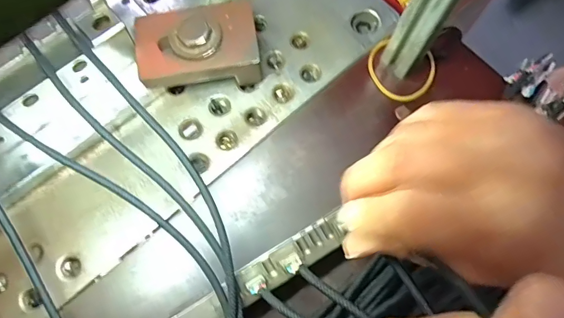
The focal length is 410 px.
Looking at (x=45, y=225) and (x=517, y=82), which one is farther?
(x=517, y=82)

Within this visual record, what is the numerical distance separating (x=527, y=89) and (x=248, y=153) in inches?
7.14

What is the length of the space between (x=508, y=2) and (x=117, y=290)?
1500 mm

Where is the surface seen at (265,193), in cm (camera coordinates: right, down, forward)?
(-1.0, 2.1, 25.6)

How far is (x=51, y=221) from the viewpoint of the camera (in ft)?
0.81

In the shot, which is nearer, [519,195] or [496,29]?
[519,195]

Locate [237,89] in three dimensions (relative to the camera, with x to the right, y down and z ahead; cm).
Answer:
(-3.0, -4.7, 27.7)

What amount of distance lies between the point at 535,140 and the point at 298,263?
0.383ft

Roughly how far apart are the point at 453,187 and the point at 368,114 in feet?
0.44

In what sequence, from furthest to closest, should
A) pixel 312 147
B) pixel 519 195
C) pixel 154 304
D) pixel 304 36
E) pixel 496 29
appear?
pixel 496 29
pixel 304 36
pixel 312 147
pixel 154 304
pixel 519 195

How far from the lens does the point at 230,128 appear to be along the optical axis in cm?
26.8

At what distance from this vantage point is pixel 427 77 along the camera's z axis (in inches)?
11.13

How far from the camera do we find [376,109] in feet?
0.90

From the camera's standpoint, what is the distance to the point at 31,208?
247mm

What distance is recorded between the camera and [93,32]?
0.23 meters

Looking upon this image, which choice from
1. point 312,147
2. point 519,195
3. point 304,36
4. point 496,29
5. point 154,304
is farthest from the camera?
point 496,29

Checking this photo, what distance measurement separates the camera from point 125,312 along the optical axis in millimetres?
231

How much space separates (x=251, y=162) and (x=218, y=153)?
22 millimetres

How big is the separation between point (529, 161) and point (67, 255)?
0.24 metres

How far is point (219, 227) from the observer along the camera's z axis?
210 mm

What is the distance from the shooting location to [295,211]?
0.823 ft

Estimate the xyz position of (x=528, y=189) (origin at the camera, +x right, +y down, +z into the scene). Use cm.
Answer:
(8.0, 1.0, 13.7)
